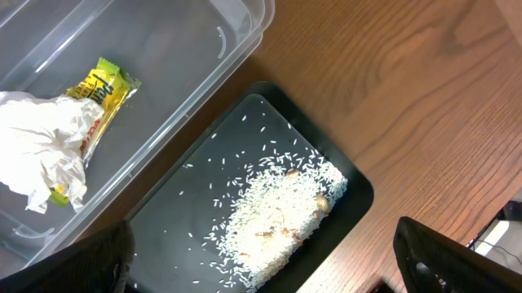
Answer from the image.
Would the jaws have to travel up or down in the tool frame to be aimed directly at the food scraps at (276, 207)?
down
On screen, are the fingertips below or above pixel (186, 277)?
above
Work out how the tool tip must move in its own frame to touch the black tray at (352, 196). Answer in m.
right: 0.111 m, down: 0.115 m, forward: 0.190 m
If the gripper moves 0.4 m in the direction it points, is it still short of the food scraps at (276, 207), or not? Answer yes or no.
no
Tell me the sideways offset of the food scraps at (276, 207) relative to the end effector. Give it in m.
right: 0.020 m
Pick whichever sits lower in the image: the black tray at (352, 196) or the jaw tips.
the jaw tips
